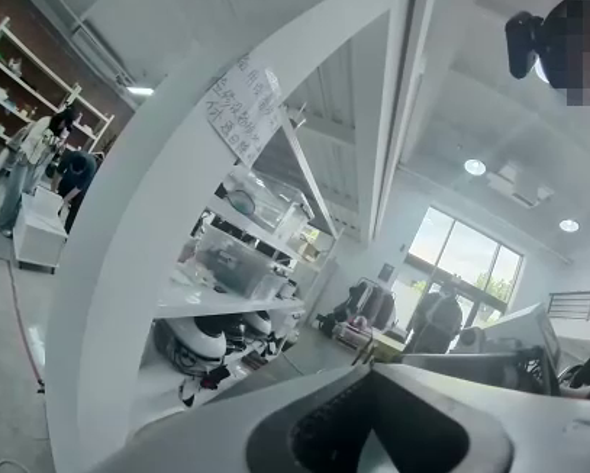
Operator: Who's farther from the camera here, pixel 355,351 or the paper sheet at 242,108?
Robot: pixel 355,351
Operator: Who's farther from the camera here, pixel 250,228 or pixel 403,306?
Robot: pixel 403,306
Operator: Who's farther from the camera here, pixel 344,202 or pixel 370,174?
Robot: pixel 344,202
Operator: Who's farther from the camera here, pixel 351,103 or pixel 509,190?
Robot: pixel 509,190
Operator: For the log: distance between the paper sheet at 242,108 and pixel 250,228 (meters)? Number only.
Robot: 0.58
